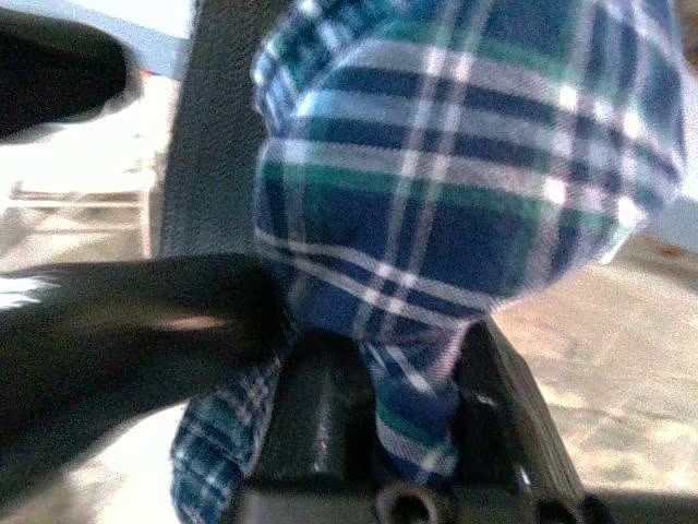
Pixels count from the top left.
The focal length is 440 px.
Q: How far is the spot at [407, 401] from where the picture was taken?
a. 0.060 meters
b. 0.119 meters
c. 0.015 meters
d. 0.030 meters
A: a.
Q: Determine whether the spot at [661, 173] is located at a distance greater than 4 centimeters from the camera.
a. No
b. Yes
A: b.
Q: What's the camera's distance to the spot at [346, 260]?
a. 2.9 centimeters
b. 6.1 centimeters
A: b.
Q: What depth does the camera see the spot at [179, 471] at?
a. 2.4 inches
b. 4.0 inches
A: b.
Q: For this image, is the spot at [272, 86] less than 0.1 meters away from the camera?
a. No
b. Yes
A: b.
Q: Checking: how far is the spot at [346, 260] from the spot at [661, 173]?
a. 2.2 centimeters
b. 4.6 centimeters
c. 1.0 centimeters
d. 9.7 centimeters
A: b.
